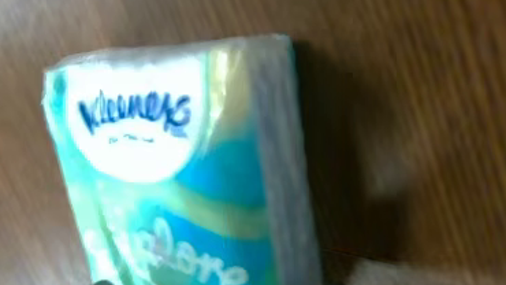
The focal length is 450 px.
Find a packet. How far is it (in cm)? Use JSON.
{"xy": [174, 122], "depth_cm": 7.8}
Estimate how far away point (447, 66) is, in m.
0.09
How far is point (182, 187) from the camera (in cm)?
8.0
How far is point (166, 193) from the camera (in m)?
0.08
